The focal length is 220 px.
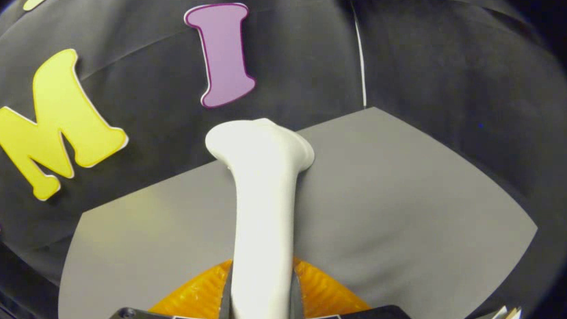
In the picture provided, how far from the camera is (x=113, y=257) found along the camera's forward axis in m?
0.161

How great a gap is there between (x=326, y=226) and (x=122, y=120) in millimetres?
481

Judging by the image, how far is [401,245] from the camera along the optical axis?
137mm

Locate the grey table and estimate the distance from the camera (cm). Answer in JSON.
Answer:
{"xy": [401, 211], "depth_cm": 16.5}

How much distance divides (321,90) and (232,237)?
53.3 cm

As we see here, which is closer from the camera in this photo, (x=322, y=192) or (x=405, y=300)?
(x=405, y=300)

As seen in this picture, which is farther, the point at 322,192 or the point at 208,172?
the point at 208,172

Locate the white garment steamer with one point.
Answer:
(260, 232)

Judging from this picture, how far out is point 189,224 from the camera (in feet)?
0.646

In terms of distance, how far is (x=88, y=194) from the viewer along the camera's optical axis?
0.386m

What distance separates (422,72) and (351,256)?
474 mm

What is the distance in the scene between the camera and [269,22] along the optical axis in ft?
1.495

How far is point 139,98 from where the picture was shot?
0.396 m

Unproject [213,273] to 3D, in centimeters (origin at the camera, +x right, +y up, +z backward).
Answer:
(-4.0, -7.7, -10.9)

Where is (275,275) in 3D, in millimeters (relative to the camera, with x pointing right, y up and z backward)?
(-3, -70, -101)

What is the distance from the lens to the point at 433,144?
0.774 ft

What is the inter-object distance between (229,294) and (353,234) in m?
0.106

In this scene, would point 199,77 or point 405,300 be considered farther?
point 199,77

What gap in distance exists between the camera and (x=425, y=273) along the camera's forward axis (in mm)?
110
